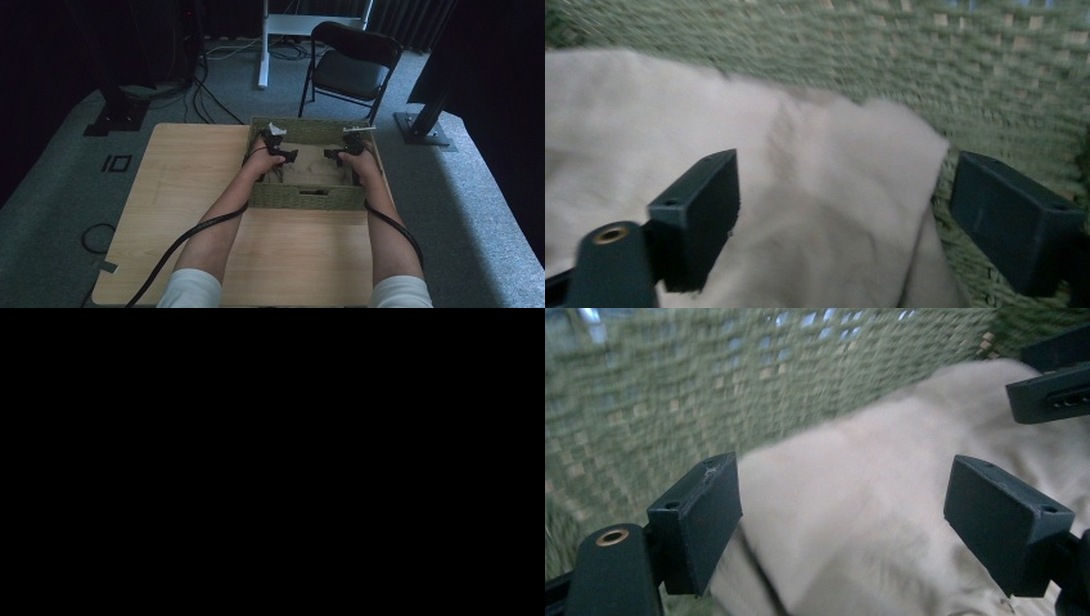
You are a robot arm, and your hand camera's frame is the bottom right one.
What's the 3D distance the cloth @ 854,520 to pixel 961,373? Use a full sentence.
Going straight from the cloth @ 854,520 to pixel 961,373 covers 5.6 in.
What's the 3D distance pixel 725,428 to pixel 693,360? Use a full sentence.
Going straight from pixel 725,428 to pixel 693,360 covers 1.9 in.
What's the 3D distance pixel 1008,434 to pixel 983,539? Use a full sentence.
Going straight from pixel 1008,434 to pixel 983,539 covers 5.6 in.
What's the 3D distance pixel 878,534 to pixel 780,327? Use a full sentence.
Going straight from pixel 878,534 to pixel 780,327 covers 5.1 in.
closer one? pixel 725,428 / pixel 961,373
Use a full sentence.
Out of pixel 725,428 and pixel 961,373, closest to the camera is pixel 725,428.
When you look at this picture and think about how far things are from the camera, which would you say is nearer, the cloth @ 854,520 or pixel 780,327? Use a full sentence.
Checking the cloth @ 854,520 against pixel 780,327, the one with less depth is pixel 780,327.
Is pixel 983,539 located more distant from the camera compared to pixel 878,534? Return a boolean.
false
